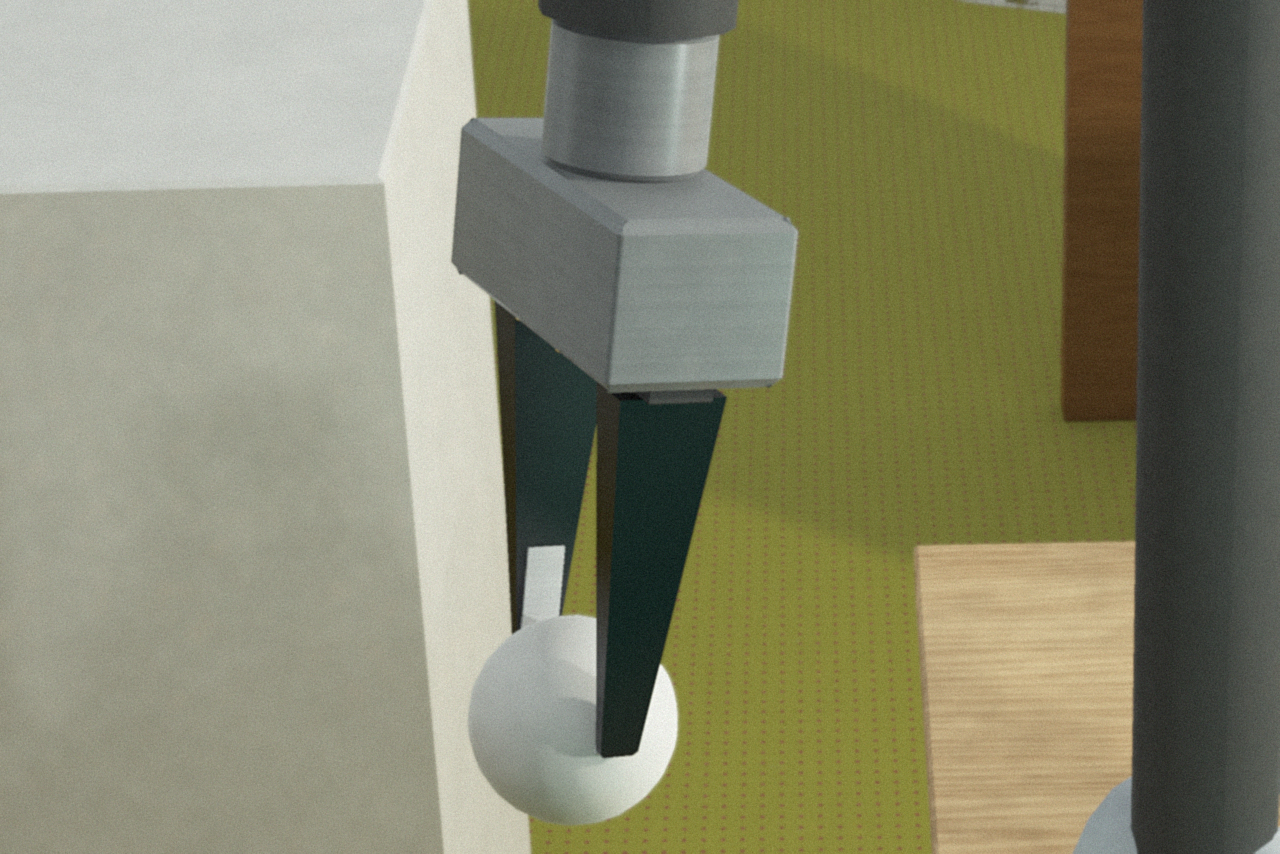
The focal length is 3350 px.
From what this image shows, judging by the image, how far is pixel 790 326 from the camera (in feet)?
12.437

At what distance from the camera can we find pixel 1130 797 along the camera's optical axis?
138.3 centimetres

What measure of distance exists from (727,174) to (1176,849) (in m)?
2.876

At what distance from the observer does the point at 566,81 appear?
0.988m

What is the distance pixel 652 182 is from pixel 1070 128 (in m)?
2.452

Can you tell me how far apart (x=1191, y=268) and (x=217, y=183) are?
91.5cm

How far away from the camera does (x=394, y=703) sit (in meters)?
2.176

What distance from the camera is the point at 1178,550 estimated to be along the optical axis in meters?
1.278

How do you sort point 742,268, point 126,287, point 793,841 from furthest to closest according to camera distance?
point 793,841, point 126,287, point 742,268

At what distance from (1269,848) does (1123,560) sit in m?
0.488

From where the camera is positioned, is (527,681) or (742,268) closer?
(742,268)

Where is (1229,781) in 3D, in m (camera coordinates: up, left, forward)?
(-0.140, -0.233, 1.323)

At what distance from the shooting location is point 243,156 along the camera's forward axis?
2039mm

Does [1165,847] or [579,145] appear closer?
[579,145]

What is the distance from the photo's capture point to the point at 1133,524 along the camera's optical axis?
335.9 cm

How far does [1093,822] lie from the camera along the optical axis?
4.533 ft

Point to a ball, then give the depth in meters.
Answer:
(557, 727), 1.034 meters

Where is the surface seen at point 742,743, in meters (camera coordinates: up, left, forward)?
(-0.287, -0.093, 3.040)
